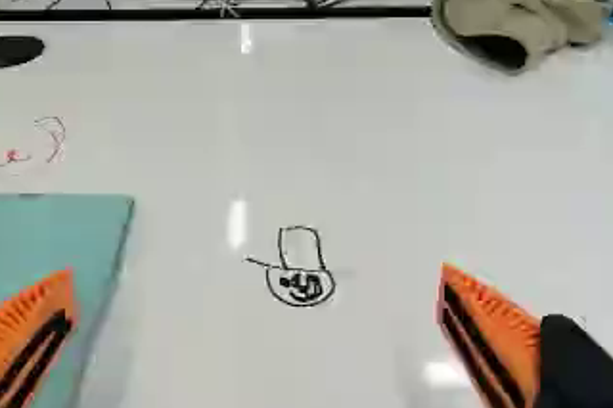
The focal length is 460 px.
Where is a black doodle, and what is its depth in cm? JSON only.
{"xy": [299, 265], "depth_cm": 30.0}
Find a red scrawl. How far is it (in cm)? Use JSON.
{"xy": [23, 148], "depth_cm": 39.2}
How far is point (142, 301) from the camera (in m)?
0.276
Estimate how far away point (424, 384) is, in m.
0.241
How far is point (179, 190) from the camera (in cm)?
35.5
